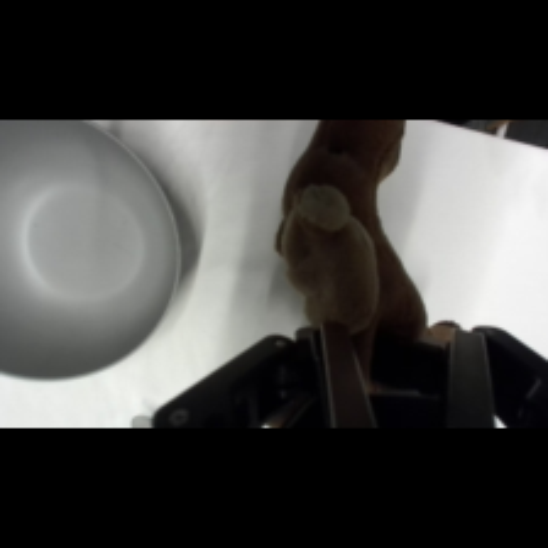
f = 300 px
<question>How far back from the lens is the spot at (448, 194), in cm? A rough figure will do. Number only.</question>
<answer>26</answer>
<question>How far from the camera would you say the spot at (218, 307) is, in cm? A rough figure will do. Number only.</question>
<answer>26</answer>
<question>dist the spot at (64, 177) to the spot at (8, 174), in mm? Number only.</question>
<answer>33</answer>
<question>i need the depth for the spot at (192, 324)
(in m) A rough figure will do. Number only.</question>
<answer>0.26</answer>
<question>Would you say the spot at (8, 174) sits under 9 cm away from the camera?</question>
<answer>No</answer>
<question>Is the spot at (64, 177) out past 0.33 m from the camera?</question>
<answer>No</answer>
